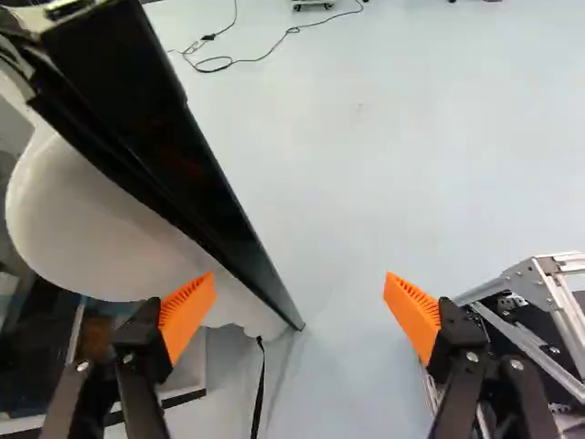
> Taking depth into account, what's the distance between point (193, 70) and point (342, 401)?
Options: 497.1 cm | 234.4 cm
234.4 cm
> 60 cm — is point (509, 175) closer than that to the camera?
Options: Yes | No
No
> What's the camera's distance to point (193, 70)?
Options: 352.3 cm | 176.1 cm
176.1 cm
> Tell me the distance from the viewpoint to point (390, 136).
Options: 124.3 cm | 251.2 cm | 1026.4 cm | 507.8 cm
124.3 cm
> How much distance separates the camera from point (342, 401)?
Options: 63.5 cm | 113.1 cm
63.5 cm
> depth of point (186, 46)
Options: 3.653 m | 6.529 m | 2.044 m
2.044 m
